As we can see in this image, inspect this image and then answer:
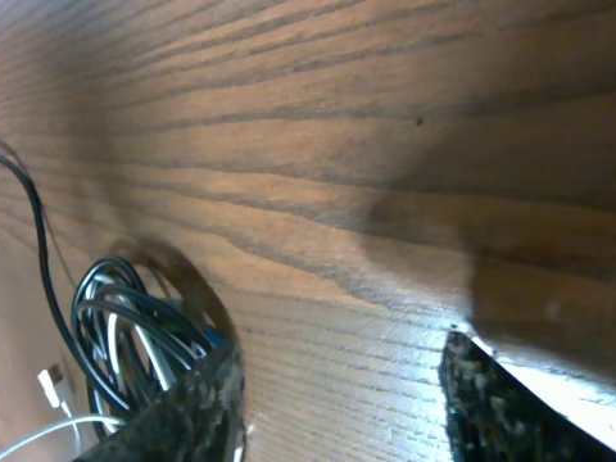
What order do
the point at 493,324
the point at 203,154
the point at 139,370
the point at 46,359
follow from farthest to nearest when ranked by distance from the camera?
the point at 46,359 > the point at 139,370 > the point at 203,154 > the point at 493,324

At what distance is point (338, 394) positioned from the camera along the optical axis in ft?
0.45

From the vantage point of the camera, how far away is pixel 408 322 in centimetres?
11.5

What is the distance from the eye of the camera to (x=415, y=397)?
0.12 meters

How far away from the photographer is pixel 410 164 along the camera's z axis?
0.11m

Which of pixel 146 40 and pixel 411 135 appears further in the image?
pixel 146 40

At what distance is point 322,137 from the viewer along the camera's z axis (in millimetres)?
122

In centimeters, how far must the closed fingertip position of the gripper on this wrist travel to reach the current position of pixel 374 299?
3.3

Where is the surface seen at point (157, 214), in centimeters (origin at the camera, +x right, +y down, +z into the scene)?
(-6.6, -0.7, 18.6)

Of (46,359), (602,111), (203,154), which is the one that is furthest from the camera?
(46,359)

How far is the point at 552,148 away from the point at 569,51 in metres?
0.02

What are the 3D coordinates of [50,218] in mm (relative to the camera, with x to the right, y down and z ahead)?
(-159, -8, 265)

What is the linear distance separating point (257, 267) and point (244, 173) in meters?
0.03

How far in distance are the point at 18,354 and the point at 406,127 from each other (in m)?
0.40

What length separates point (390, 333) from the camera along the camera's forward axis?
0.12 m

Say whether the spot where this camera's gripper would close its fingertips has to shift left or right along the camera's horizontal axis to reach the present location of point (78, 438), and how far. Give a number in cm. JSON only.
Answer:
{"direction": "left", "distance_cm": 3.9}

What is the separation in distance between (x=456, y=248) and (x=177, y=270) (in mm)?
125

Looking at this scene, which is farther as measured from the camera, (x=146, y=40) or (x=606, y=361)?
(x=146, y=40)

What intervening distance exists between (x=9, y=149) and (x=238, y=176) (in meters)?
0.23

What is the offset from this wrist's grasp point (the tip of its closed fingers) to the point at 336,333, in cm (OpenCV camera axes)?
(0.4, -0.2, 3.8)

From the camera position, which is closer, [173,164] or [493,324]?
[493,324]

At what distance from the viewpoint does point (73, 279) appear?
0.26m

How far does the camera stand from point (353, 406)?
134 millimetres

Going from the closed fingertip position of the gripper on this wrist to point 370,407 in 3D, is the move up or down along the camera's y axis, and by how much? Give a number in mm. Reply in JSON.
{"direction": "down", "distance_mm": 21}

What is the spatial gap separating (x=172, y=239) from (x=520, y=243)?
139 mm

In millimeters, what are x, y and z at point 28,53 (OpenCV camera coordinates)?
(-156, -100, 240)

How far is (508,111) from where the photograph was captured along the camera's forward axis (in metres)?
0.09
